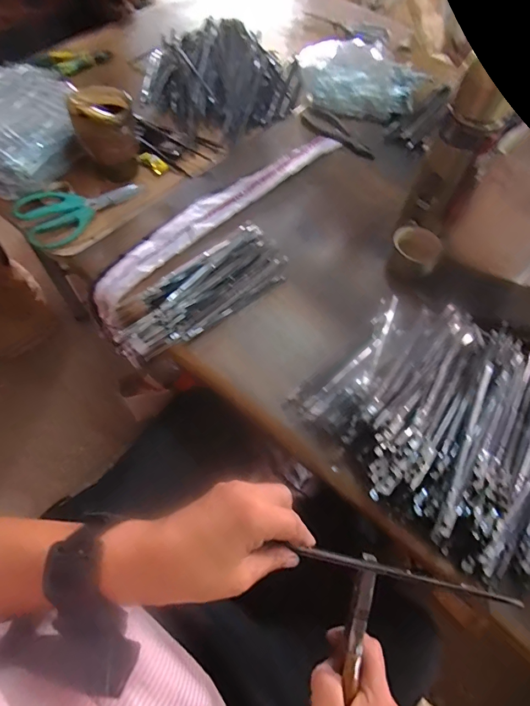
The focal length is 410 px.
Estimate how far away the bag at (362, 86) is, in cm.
74.4
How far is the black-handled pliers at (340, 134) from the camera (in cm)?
70.0
